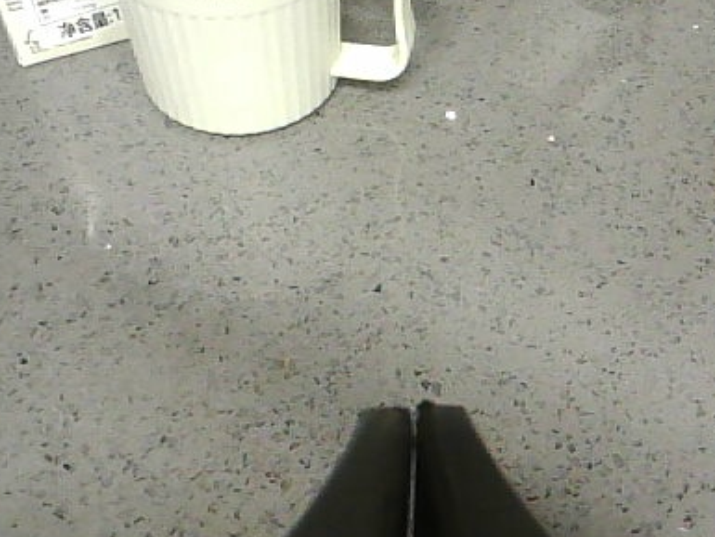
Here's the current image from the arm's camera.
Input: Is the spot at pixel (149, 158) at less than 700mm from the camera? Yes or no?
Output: yes
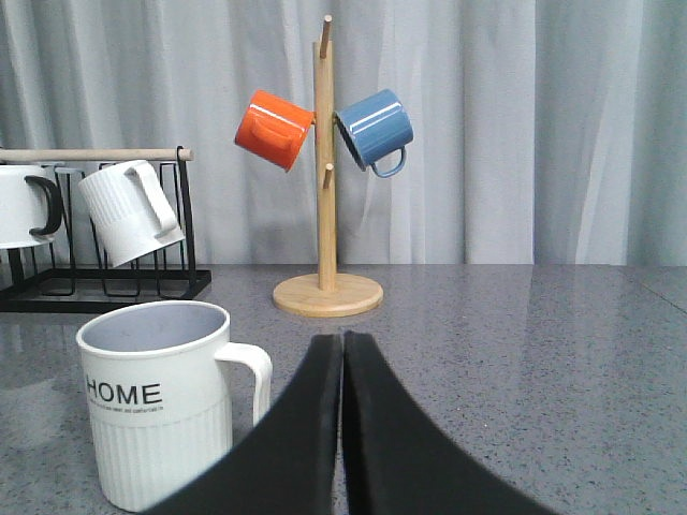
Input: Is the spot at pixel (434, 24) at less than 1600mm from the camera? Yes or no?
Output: yes
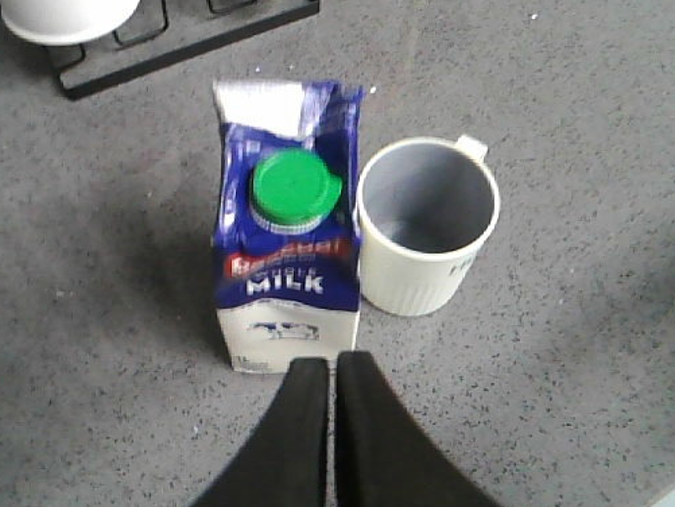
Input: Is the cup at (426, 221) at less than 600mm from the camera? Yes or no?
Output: yes
